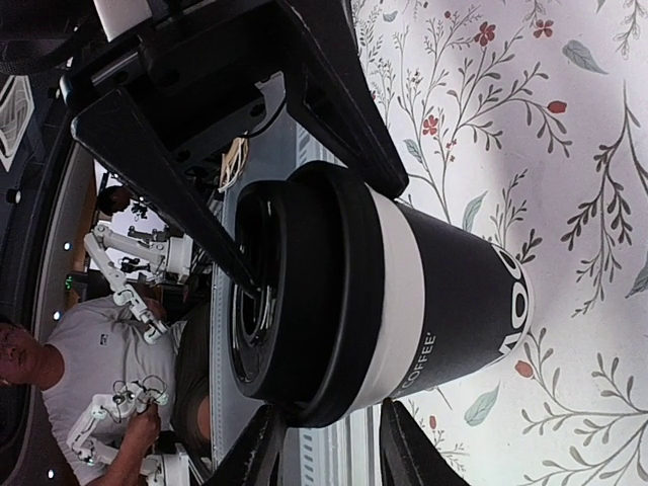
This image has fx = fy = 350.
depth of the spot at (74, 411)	72.7 cm
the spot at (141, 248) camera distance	88.0 cm
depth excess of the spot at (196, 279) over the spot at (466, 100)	74.6 cm
